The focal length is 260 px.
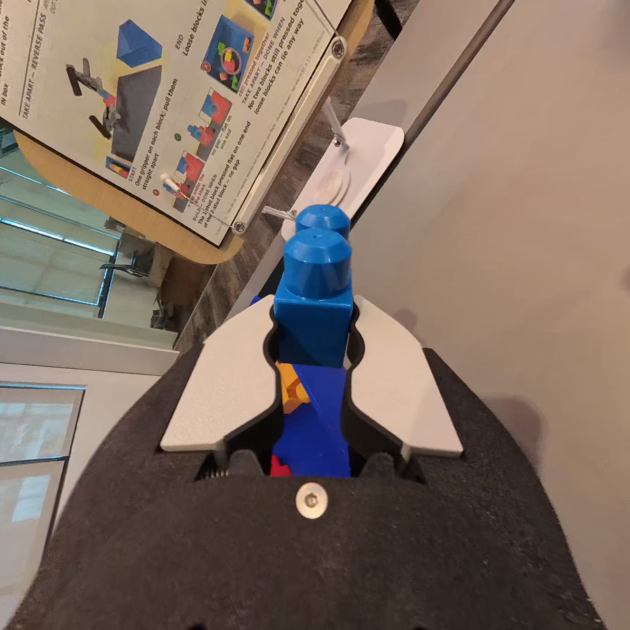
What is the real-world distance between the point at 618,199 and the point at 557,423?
0.16 metres

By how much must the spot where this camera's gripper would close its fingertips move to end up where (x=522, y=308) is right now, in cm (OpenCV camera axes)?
(16.5, 0.3, 6.5)

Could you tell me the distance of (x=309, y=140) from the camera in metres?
2.04

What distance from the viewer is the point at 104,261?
437.6cm

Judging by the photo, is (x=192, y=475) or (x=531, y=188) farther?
(x=531, y=188)

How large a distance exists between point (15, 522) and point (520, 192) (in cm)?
311.4

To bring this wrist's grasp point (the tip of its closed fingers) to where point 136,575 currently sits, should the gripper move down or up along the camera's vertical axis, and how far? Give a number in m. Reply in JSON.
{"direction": "down", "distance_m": 0.048}

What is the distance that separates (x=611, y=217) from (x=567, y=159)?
6.3 centimetres

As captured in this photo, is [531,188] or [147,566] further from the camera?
[531,188]

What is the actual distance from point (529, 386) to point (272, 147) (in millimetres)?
321

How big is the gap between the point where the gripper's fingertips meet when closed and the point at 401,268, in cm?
18.9

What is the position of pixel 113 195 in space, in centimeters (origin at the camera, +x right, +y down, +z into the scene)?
(-22.5, -13.3, 29.4)

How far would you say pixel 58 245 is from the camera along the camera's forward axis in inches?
159.44

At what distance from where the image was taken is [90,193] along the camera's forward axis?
290 millimetres

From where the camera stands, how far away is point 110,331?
2.98 meters

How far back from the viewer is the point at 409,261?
0.963ft

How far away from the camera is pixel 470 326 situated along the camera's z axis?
233 mm

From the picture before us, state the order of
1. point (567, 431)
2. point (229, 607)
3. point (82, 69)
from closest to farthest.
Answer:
point (229, 607)
point (567, 431)
point (82, 69)

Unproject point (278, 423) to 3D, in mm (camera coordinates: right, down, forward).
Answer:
(-11, 31, 75)

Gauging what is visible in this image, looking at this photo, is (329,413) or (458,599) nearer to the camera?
(458,599)

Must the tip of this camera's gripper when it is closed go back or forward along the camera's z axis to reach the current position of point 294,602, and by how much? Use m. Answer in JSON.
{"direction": "back", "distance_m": 0.106}

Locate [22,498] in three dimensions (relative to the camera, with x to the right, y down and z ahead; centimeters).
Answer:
(-210.4, 132.0, 190.4)

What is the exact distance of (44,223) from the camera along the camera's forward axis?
423.4 cm

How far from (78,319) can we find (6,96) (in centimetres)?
336.8

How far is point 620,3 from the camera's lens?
0.693 feet

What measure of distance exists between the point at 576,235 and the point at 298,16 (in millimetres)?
298

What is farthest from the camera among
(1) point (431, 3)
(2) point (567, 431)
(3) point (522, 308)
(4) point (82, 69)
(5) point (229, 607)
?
(1) point (431, 3)
